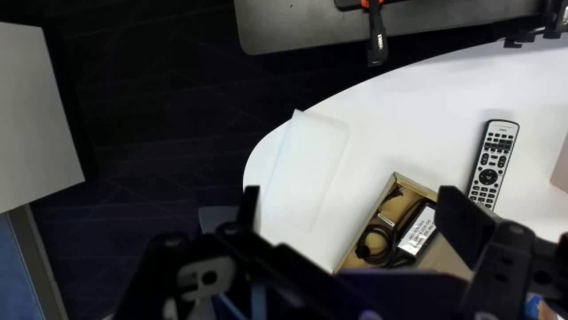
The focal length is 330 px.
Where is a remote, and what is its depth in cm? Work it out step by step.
Location: (496, 154)
Endpoints: (476, 158), (507, 167)
Span in pixels = sqrt((507 - 476)^2 + (167 - 158)^2) = 32 px
Physical span ≈ 5.3 cm
Distance = focal length * physical span / span in pixels = 330 * 5.3 / 32 = 54.7 cm
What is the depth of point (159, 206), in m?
1.698
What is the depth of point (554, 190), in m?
0.579
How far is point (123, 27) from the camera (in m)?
1.481
